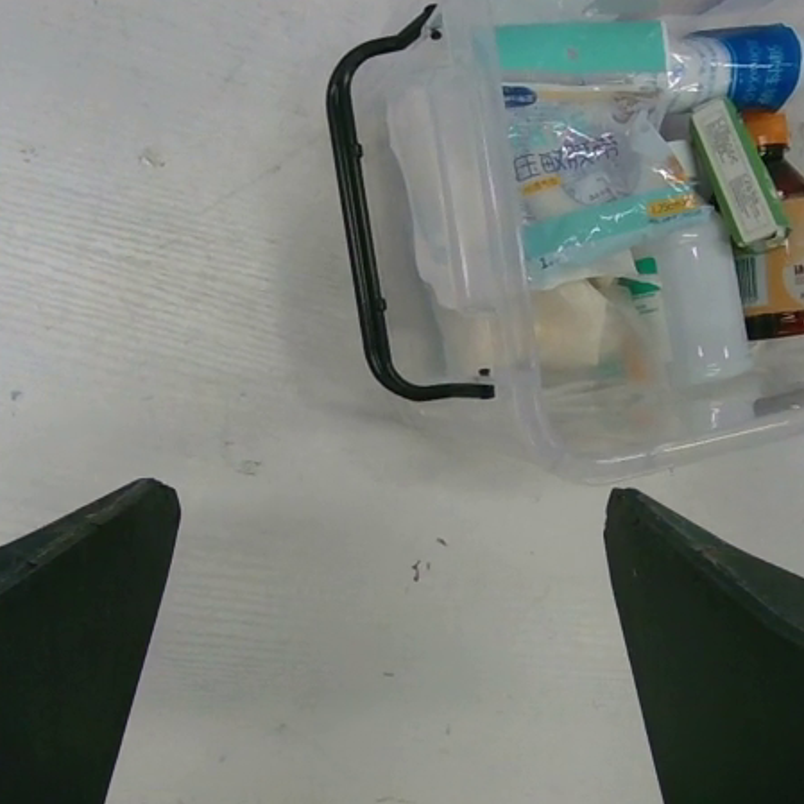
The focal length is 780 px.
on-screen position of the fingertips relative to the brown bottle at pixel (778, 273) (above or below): below
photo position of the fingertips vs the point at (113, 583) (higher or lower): higher
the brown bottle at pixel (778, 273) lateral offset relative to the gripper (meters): right 0.16
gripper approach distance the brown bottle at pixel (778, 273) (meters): 0.18
